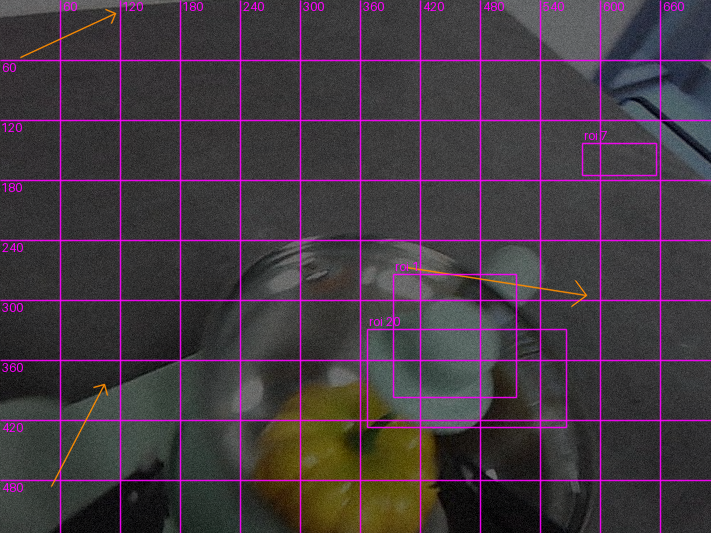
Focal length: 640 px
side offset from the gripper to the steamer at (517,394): 9.2 cm right
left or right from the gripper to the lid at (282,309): Left
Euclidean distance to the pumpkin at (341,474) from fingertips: 14.1 cm
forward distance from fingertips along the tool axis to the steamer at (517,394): 15.2 cm
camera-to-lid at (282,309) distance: 26.4 cm
